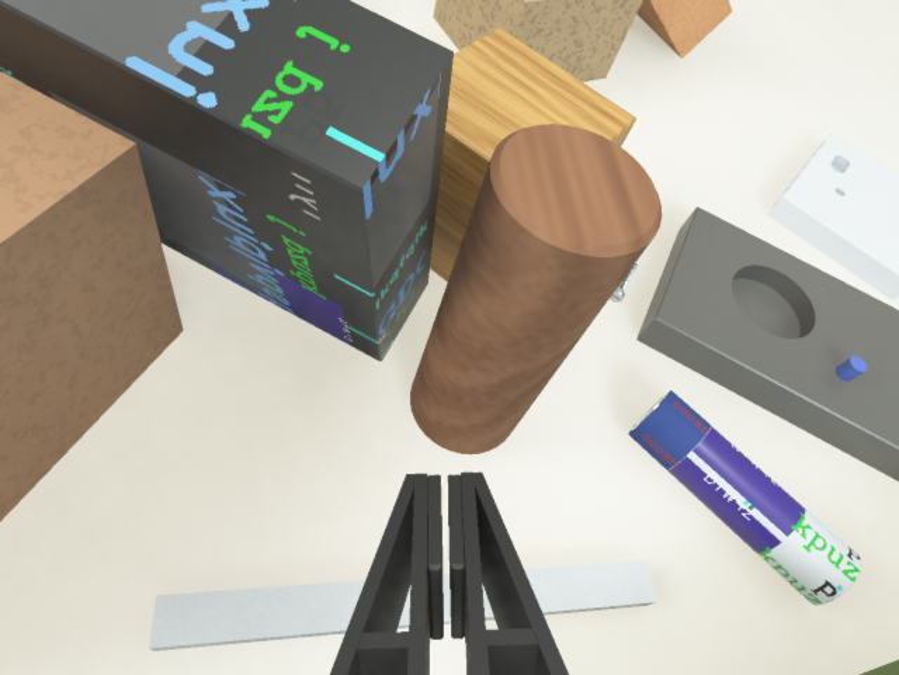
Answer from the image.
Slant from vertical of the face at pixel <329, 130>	72°
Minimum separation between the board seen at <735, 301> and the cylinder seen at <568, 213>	52 mm
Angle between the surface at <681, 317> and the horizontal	0°
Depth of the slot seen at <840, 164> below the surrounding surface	6 mm
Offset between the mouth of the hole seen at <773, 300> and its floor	8 mm
